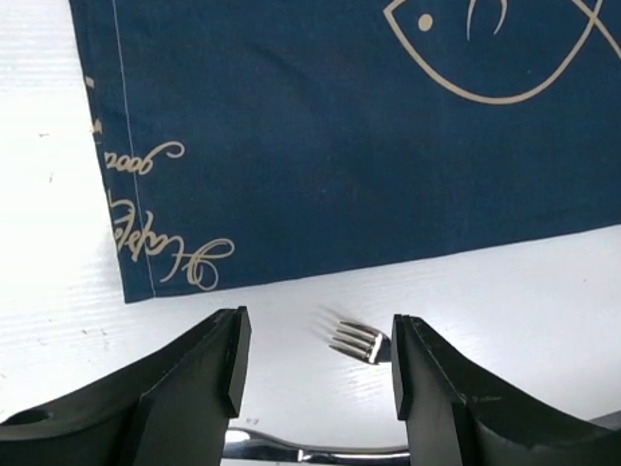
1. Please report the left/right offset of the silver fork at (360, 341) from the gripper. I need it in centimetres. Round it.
Right by 2 cm
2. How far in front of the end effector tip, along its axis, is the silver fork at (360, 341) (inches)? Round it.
5 in
